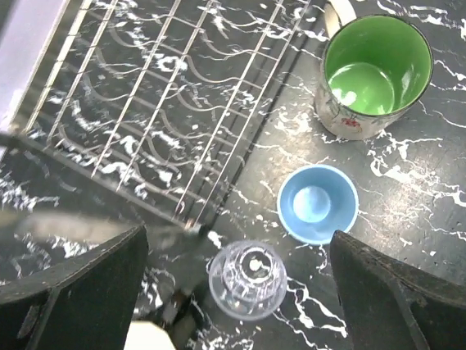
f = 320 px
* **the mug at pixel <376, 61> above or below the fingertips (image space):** above
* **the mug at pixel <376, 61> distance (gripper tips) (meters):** 0.342
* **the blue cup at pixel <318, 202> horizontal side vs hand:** right
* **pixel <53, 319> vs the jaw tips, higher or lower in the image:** lower
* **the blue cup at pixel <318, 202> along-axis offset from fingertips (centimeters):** 18.0
